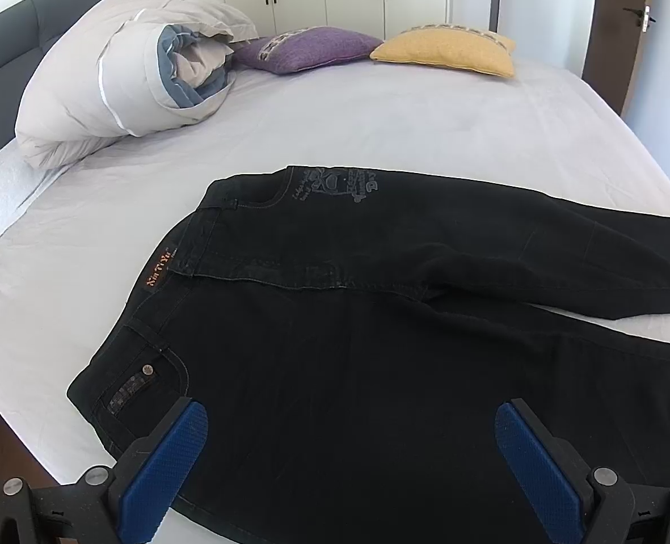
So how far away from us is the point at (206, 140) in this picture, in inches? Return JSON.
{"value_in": 28.5}

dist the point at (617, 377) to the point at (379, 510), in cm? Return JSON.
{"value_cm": 25.7}

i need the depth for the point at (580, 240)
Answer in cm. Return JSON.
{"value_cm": 37.2}

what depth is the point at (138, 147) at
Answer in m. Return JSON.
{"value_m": 0.780}

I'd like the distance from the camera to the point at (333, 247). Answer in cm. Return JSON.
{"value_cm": 40.8}

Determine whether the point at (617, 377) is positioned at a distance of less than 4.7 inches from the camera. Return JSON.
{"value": false}

